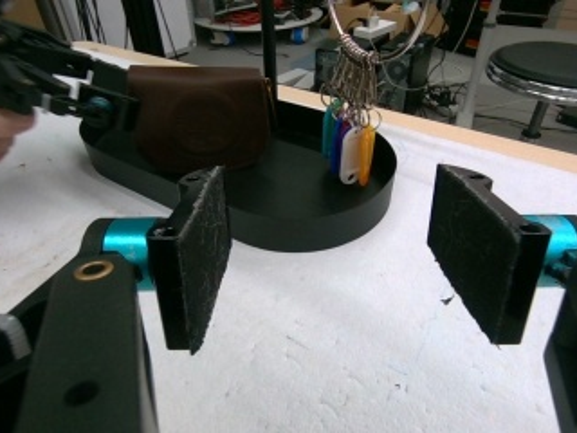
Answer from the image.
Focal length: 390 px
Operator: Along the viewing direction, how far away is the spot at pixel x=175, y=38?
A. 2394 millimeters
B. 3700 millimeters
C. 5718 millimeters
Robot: A.
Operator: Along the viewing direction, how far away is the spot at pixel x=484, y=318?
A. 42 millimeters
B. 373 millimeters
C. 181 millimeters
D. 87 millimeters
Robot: D.
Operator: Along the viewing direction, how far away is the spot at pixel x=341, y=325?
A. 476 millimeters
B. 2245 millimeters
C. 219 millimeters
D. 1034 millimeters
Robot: C.
